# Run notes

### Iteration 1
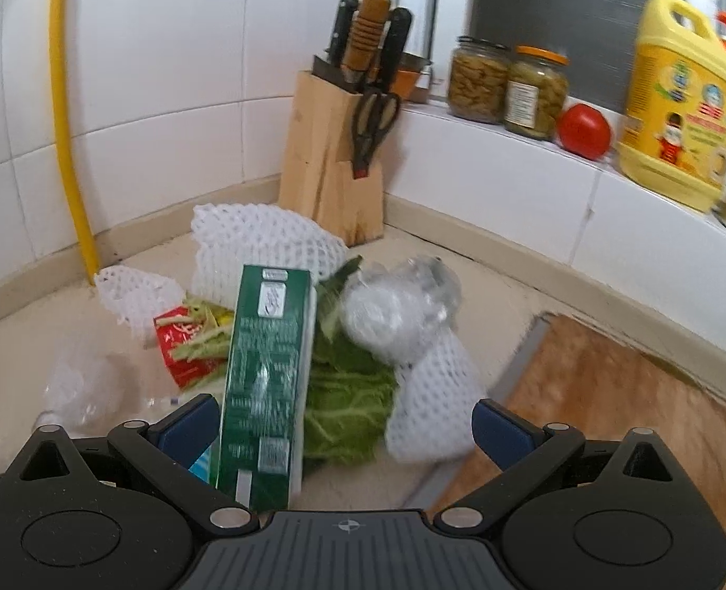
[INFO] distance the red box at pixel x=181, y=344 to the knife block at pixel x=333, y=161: 29.0 cm.
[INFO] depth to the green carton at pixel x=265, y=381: 19.0 cm.
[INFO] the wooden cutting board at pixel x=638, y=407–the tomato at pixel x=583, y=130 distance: 31.1 cm.
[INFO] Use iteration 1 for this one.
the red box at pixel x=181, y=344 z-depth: 25.5 cm.

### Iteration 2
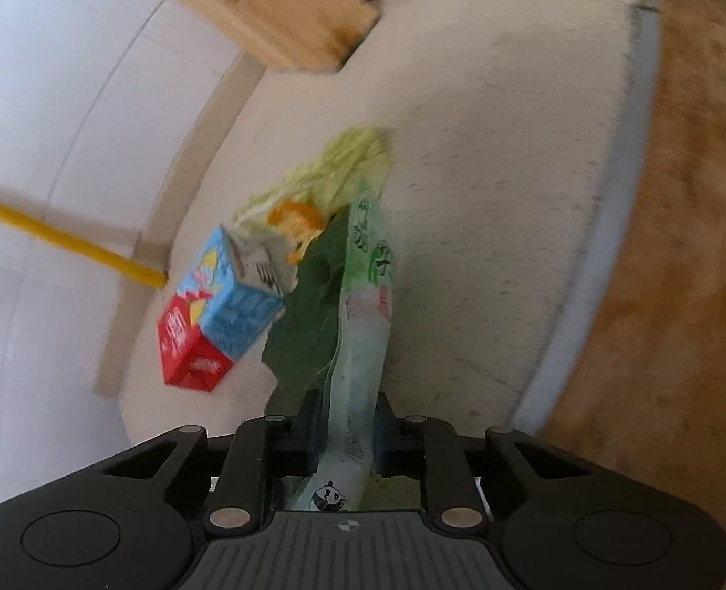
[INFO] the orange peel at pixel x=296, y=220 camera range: 22.2 cm.
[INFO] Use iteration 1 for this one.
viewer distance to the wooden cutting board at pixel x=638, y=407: 26.2 cm.
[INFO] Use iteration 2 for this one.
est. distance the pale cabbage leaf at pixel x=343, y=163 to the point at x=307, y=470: 18.4 cm.
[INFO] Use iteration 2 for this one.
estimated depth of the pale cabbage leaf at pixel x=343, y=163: 22.6 cm.
